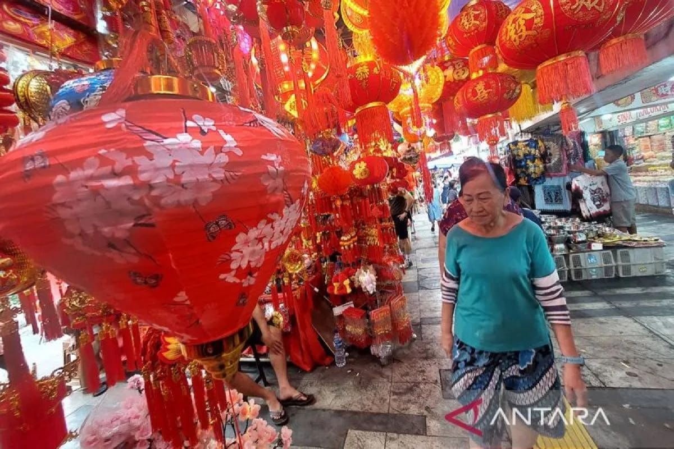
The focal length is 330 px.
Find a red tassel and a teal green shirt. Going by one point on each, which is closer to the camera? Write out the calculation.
Red tassel: pixel (336, 60), depth ≈ 141.8 cm
Teal green shirt: pixel (499, 288), depth ≈ 123.7 cm
Compare the depths: 123.7 < 141.8
Closer: teal green shirt
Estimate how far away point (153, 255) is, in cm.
55.2
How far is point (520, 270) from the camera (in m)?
1.208
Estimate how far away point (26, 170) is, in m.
0.522
